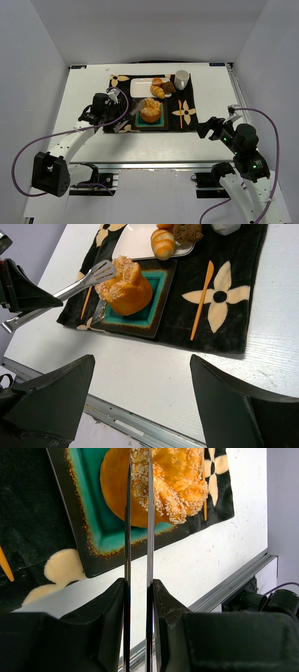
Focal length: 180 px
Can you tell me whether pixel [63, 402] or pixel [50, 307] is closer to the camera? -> pixel [63, 402]
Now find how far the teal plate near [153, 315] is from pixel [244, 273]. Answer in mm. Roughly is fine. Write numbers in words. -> two hundred six millimetres
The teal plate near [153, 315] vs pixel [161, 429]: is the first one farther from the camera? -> yep
